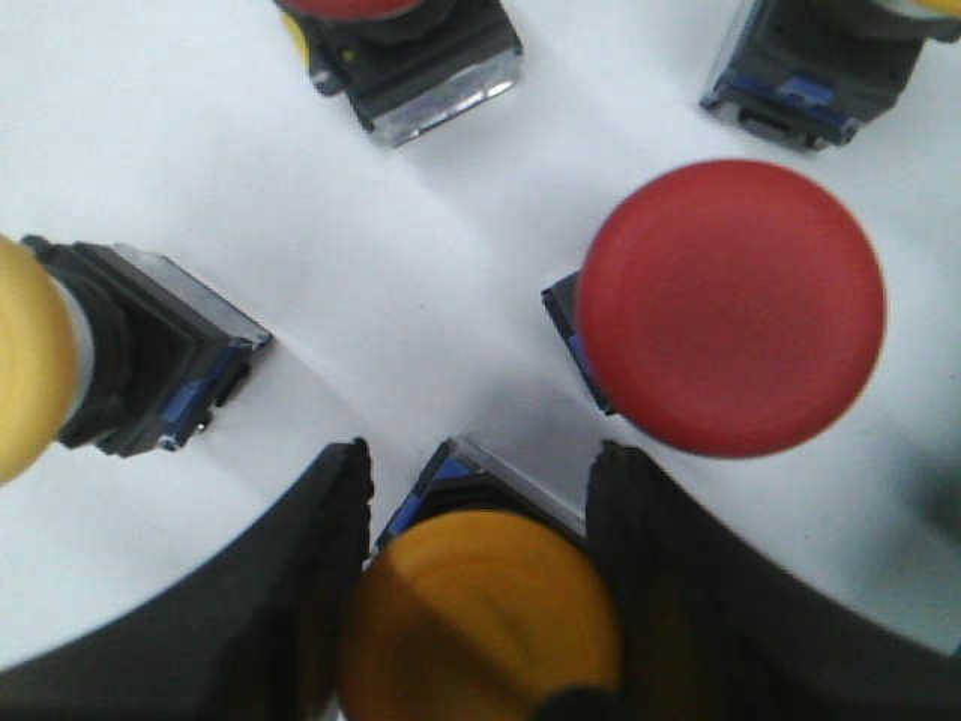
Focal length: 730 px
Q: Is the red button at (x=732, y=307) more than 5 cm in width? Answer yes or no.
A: No.
